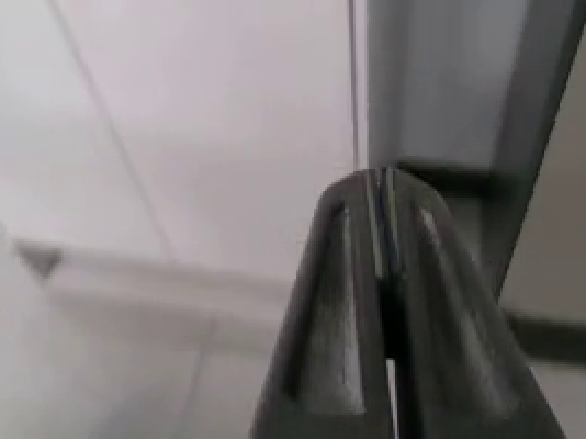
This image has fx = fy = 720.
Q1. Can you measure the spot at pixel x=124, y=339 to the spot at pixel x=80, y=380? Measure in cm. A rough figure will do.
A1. approximately 9 cm

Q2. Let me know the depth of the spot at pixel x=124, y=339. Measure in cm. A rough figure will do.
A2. approximately 119 cm

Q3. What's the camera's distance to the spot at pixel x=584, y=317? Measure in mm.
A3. approximately 1024 mm

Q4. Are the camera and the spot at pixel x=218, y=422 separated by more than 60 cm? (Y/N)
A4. Y

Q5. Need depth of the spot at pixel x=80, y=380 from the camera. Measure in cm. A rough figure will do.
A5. approximately 116 cm

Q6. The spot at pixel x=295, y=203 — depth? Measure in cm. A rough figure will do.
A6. approximately 90 cm

